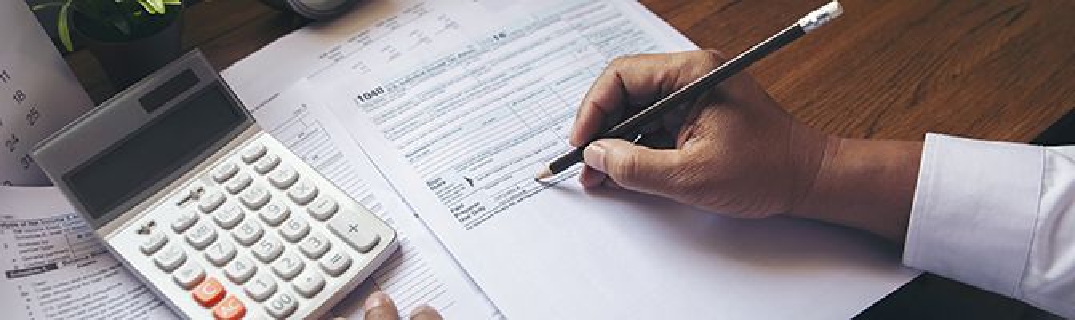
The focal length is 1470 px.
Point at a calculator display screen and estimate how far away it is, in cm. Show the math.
Position in the image: (154, 151)
Edges: (79, 199), (234, 103)
Apparent span = √((234 - 79)² + (199 - 103)²) = 182 px
Physical span ≈ 11.0 cm
Distance from the camera = focal length · physical span / apparent span = 1470 · 11.0 / 182 = 88.8 cm
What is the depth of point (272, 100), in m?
0.96
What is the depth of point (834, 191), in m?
0.89
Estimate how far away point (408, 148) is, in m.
0.94
